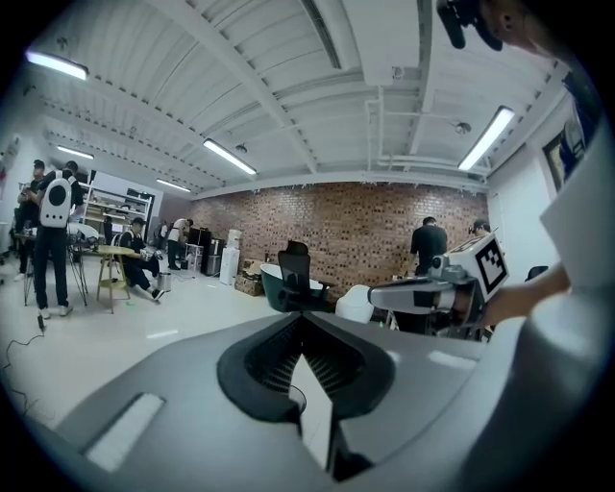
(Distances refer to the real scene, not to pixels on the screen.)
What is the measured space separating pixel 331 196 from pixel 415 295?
2757 millimetres

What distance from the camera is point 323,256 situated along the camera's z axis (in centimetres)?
263.1

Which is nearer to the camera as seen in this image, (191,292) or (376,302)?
(376,302)

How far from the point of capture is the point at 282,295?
1.597 metres

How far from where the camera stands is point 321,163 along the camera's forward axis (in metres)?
2.806

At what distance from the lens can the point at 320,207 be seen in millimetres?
2748

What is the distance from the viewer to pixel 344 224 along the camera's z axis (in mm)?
2539

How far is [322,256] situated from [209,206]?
4.059 meters

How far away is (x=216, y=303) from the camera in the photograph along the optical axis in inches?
79.54

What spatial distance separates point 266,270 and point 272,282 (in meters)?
0.386

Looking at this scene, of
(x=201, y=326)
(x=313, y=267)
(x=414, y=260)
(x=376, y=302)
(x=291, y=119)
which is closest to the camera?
(x=376, y=302)

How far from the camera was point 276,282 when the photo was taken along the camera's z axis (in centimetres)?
219.0

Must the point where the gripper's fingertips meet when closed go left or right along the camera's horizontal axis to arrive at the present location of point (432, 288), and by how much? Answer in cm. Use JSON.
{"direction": "right", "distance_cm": 14.1}

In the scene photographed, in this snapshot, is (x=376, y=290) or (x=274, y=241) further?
(x=274, y=241)

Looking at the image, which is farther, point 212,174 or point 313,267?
point 212,174

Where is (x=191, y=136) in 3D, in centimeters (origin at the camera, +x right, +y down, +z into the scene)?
(-200.7, -193.5, 186.4)

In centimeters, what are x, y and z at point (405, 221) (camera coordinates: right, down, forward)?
(171.4, -38.5, 213.3)

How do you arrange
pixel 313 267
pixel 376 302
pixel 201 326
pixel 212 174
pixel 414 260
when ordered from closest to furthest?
pixel 376 302
pixel 201 326
pixel 414 260
pixel 313 267
pixel 212 174

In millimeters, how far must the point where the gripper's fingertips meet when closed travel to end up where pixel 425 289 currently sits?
136

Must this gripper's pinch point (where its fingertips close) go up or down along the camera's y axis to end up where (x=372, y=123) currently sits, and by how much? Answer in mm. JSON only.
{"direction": "up", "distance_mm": 1708}

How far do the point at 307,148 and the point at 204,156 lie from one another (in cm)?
245.3

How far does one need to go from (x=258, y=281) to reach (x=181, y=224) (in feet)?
8.830

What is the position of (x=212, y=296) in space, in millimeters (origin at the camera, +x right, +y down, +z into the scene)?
(-1580, 909, 2222)

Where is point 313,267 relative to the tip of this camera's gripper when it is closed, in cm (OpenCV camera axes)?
(18.0, 38.0, 257.3)

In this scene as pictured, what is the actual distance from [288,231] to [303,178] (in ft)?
3.873

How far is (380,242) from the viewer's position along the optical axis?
2274 millimetres

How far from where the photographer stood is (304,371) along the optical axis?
100.4 cm
